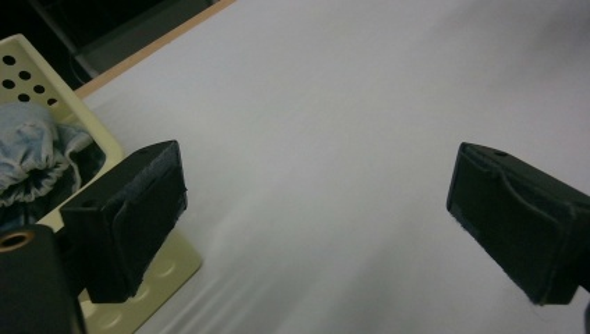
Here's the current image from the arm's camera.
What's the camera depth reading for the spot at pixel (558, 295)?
6.4 centimetres
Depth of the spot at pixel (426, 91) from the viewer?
21.2 centimetres
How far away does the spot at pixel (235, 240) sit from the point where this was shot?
17.1 centimetres
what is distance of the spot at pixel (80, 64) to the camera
140.0 centimetres
